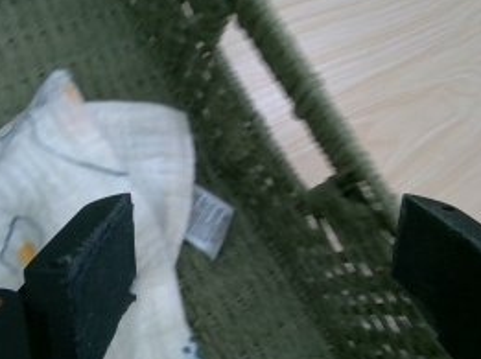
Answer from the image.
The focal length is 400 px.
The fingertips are 5.0 in off the table.
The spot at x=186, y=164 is 1.2 in above the table.
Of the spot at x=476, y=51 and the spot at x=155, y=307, the spot at x=155, y=307 is higher.
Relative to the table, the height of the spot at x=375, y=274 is 3.3 in.
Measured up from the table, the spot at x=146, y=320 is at 1.7 in.
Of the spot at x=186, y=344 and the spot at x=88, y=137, the spot at x=88, y=137 is higher.
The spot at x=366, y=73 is 0.0 in above the table.
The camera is 9.0 in above the table.
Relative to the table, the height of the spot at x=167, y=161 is 1.3 in.
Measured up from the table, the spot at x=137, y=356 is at 1.6 in.
